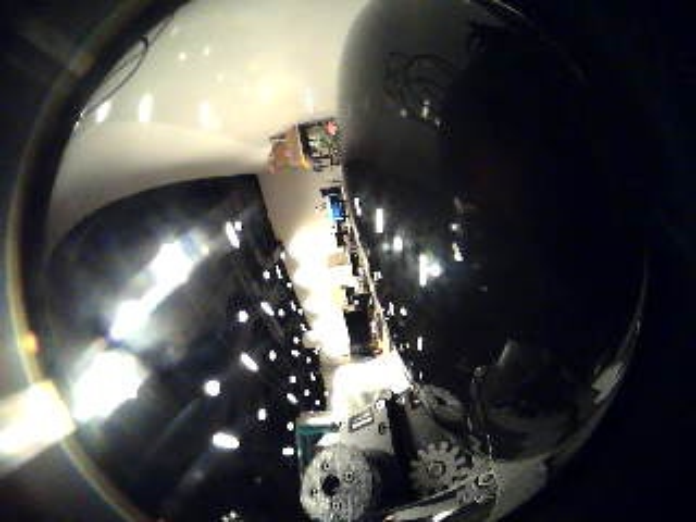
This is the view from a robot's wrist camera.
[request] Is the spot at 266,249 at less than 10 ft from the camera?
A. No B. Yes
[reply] A.
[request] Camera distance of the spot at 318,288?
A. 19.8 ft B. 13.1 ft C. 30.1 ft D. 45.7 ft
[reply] A.
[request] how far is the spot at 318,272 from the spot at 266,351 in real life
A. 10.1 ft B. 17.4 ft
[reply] A.
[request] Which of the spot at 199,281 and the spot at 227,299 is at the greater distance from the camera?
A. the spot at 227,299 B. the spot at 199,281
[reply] A.
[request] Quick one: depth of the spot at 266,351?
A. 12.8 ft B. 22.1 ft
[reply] A.
